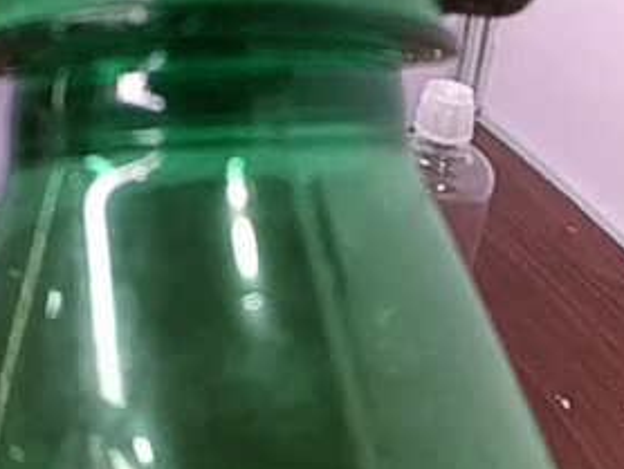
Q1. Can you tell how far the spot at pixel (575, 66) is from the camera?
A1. About 69.1 centimetres

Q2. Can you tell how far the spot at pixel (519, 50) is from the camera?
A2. About 76.0 centimetres

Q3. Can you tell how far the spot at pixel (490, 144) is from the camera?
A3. About 76.4 centimetres

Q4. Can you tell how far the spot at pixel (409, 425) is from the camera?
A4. About 5.0 centimetres

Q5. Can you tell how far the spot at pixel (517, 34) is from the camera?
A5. About 75.8 centimetres

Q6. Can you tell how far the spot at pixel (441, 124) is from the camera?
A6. About 40.9 centimetres

